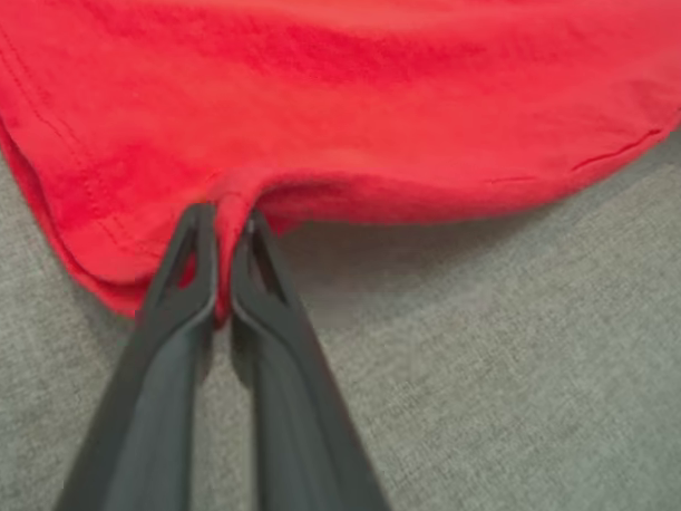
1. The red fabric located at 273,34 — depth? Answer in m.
Maybe 0.200 metres.
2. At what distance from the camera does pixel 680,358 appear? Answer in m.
Roughly 0.223 metres from the viewpoint.
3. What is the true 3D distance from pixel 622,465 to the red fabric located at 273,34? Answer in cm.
I get 18.0 centimetres.
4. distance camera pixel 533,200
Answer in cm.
21.0 centimetres, roughly.
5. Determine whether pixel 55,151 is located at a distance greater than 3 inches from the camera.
yes
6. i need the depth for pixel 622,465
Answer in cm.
That's 19.4 centimetres.
